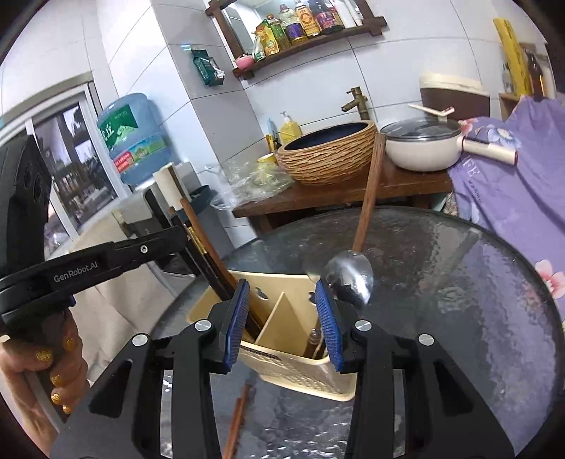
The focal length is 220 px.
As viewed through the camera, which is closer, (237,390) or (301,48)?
(237,390)

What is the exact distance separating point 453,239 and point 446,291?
125mm

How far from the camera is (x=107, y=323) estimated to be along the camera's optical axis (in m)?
0.710

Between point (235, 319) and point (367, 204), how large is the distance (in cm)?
10.0

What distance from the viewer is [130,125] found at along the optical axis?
634 mm

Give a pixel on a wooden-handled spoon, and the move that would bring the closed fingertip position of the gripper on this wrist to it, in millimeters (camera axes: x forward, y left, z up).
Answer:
[349,278], offset (0, -41, 5)

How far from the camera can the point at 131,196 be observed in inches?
29.82

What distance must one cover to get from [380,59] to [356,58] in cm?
10.6

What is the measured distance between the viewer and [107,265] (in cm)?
8.1

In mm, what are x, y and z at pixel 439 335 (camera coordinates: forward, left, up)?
(200, -204, -139)

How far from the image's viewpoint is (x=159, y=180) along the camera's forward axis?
0.685 m

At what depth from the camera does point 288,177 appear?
0.811 metres

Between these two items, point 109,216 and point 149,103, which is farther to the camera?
point 109,216

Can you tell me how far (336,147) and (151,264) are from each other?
3.365ft

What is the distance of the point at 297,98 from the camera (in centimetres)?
92.3

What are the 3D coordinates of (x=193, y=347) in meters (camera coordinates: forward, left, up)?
(0.063, 0.031, -0.042)

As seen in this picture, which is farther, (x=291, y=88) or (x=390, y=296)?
(x=291, y=88)

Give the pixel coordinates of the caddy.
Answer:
[292,374]

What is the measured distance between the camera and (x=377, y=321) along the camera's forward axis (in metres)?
0.265
